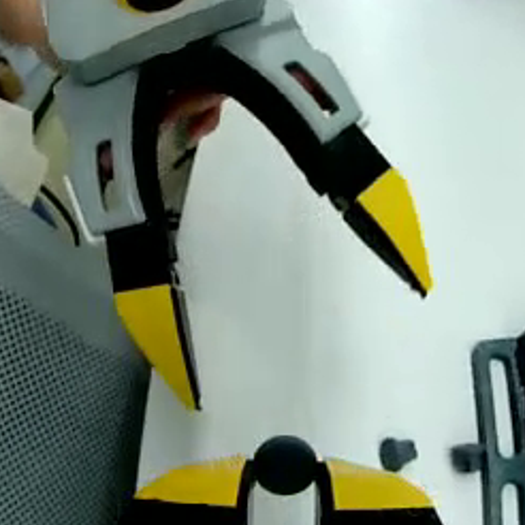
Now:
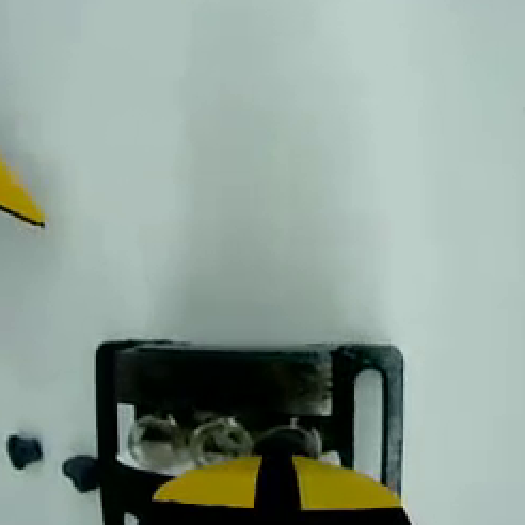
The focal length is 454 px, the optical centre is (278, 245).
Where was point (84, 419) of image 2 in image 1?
[459, 416]
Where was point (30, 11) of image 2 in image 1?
hidden
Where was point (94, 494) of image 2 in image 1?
[473, 475]
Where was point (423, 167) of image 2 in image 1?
out of view
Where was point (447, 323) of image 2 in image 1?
out of view
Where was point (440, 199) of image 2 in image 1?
out of view
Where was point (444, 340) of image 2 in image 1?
out of view
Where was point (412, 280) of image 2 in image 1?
out of view
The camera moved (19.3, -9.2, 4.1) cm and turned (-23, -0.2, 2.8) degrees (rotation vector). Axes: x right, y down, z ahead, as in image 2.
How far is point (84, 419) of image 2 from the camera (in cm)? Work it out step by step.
Same point in image 1: (459, 416)
Lens distortion: too large to triangulate
Depth ≈ 19.6 cm
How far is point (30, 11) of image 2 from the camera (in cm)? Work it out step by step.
Same point in image 1: hidden, so can't triangulate
Depth ≈ 25.6 cm
